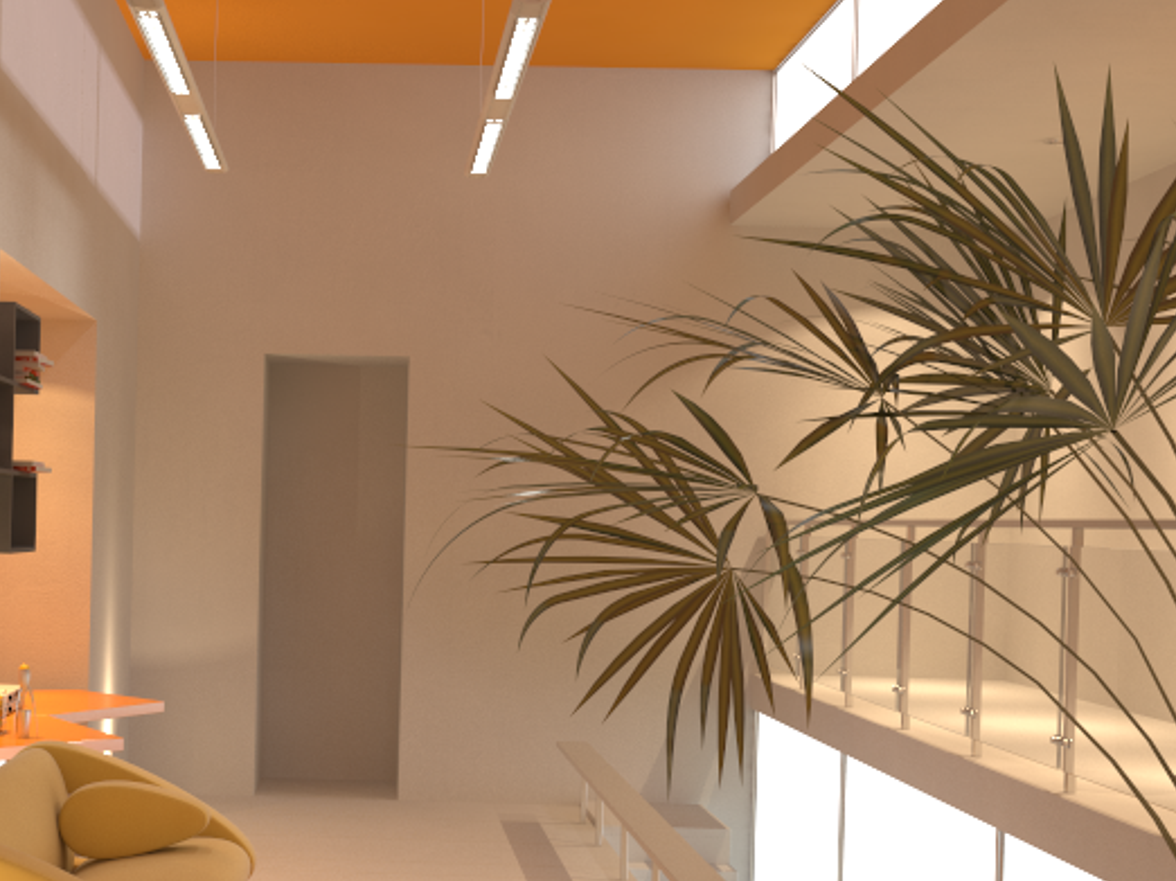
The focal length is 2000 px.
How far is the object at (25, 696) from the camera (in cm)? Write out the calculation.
Endpoints: (27, 662), (24, 739)
Real size ≈ 30.1 cm
Size in pixels = √((27 − 24)² + (739 − 662)²) = 77 px
Distance from the camera = focal length × real size / size in pixels = 2000 × 30.1 / 77 = 781.8 cm
